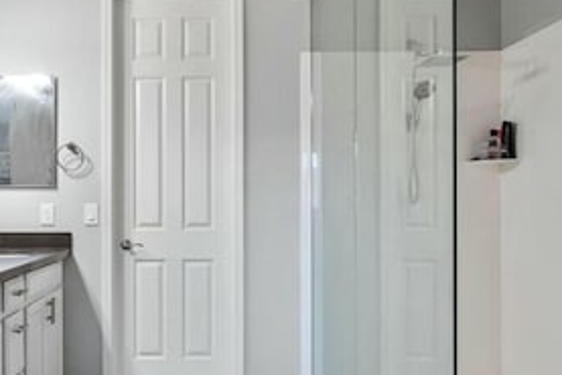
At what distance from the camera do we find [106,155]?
135 inches

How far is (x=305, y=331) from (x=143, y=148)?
139 cm

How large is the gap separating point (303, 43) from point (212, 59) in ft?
1.72

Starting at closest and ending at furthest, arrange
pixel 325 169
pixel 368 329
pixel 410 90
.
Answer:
1. pixel 410 90
2. pixel 368 329
3. pixel 325 169

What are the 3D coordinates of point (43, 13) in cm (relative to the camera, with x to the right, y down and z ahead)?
(-138, -101, 345)

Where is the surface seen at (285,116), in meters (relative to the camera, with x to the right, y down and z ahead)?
(0.00, -0.40, 3.61)

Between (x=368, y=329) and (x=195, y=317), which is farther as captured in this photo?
(x=195, y=317)

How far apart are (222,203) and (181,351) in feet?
2.94

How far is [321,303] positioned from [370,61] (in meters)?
1.38

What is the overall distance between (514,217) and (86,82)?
244 centimetres

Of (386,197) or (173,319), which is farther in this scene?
(173,319)

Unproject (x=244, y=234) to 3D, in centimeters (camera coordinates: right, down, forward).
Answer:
(-22, 27, 353)

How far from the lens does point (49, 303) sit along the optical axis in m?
3.03

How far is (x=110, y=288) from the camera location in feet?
11.2

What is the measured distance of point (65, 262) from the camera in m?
3.40

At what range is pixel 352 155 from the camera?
107 inches

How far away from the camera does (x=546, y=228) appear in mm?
3230

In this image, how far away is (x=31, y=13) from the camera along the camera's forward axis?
135 inches

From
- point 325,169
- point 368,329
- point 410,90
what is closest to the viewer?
point 410,90

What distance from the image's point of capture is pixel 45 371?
9.49ft

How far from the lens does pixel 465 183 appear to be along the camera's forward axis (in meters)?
3.53

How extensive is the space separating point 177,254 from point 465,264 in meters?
1.58

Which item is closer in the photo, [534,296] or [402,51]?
[402,51]
